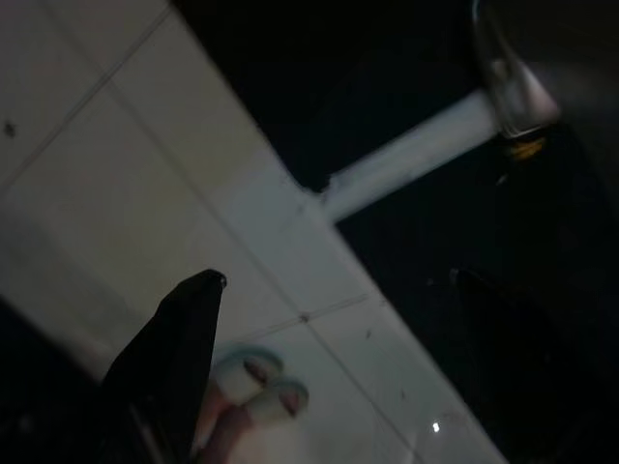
[request] Of the two, the spot at (245, 361) and the spot at (81, 107), which is closest to the camera?
[reply] Out of the spot at (245, 361) and the spot at (81, 107), closest to the camera is the spot at (81, 107).
[request] Which is nearer to us in this shot, the spot at (481, 68) or the spot at (380, 390)?
[reply] In this photo, of the spot at (481, 68) and the spot at (380, 390), the one closer to the camera is the spot at (481, 68).
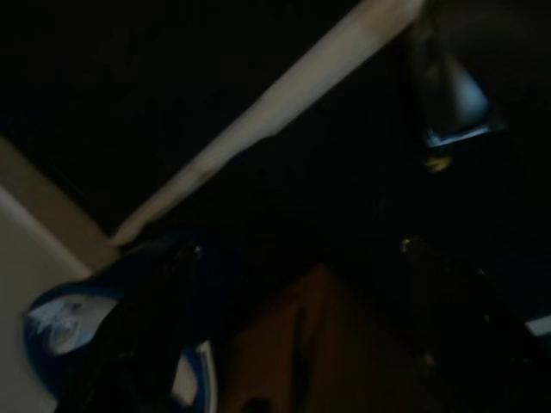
[request] Of the two, the spot at (66, 345) and the spot at (443, 262), which is closest to the camera?
[reply] Out of the spot at (66, 345) and the spot at (443, 262), closest to the camera is the spot at (443, 262).
